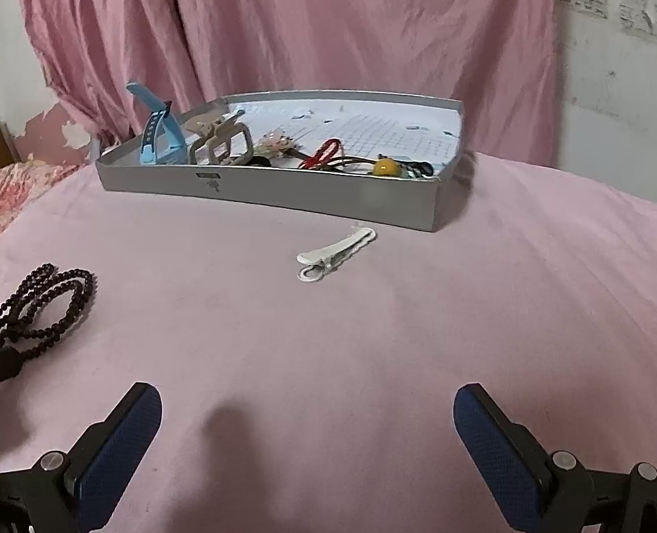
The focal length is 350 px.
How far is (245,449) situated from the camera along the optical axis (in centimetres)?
11.3

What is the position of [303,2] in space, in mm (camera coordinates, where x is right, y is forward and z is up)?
(-49, 679, 653)

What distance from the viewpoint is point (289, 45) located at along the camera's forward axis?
77.1 cm

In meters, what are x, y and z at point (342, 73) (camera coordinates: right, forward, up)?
(0.041, 0.768, 0.477)

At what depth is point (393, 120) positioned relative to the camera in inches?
15.39

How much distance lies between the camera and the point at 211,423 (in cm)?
12.1

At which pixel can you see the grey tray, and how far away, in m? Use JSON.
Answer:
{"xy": [291, 193], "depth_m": 0.232}

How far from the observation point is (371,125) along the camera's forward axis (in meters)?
0.37

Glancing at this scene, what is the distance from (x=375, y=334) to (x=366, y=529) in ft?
0.28

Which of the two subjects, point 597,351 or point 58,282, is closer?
point 597,351

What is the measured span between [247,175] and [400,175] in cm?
10.6

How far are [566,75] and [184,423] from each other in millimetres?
955

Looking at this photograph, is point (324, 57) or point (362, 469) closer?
point (362, 469)

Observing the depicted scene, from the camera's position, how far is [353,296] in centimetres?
17.2

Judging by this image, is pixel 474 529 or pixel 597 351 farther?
pixel 597 351

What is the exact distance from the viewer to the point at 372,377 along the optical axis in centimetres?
13.5

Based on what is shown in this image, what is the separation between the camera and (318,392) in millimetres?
131

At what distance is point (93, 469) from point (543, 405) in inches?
6.02
